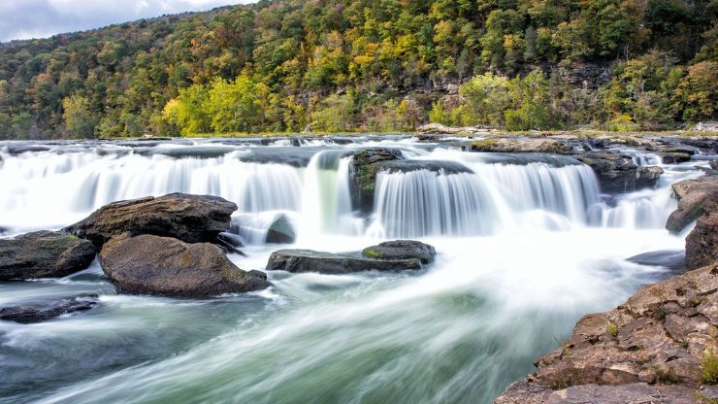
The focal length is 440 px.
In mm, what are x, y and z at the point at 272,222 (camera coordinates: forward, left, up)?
(11867, 2321, -558)

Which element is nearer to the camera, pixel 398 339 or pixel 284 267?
pixel 398 339

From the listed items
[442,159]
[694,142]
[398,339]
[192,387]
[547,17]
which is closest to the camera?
[192,387]

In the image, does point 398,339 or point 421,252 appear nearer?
point 398,339

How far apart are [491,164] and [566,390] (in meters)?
12.1

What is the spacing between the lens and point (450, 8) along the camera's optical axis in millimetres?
56562

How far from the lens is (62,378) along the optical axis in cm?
495

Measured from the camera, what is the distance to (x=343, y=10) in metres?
66.4

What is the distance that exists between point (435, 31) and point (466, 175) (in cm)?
4769

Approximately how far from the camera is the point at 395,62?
56375mm

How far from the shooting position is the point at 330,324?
6.77m

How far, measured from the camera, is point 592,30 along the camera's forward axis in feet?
151

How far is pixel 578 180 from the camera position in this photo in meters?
13.8

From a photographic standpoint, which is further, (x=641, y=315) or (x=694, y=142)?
(x=694, y=142)

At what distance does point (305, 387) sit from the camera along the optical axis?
197 inches

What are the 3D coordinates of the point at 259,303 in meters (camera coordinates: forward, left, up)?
(7.27, 1.63, -1.66)

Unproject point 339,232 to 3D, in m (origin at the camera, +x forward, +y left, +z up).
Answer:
(12.31, 0.55, -0.85)

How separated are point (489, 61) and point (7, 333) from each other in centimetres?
5295

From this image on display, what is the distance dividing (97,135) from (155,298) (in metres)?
72.3

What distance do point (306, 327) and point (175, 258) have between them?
2610 millimetres

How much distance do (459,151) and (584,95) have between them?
92.3 feet

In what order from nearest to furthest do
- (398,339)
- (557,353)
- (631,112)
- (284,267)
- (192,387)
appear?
(557,353), (192,387), (398,339), (284,267), (631,112)

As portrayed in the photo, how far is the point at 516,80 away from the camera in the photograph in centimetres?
3809
